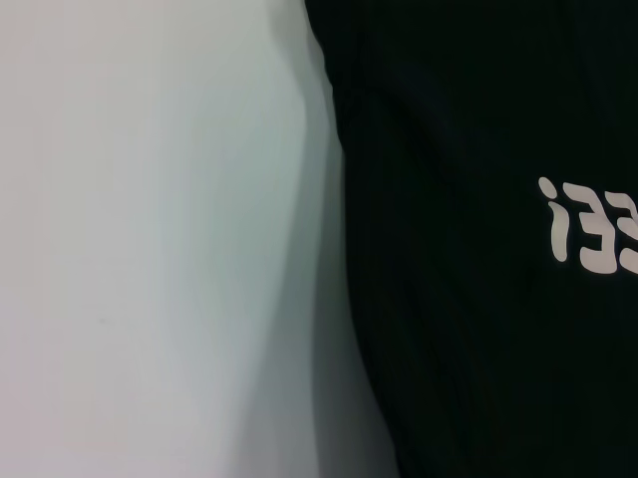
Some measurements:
Measured point to point, the surface at (494, 308) and the surface at (351, 167) are 9 cm apart.
Looking through the camera, the surface at (189, 98) is about 22 cm away.
The distance separating the surface at (443, 61) and the surface at (189, 98) is roughly 15 cm.
For the surface at (351, 167) versus the surface at (526, 271), closer to the camera is the surface at (351, 167).
Measured from the camera, the farther of the surface at (259, 151) and the surface at (443, 61) is the surface at (443, 61).
The z-distance from the camera to the surface at (201, 165) is 21 cm.
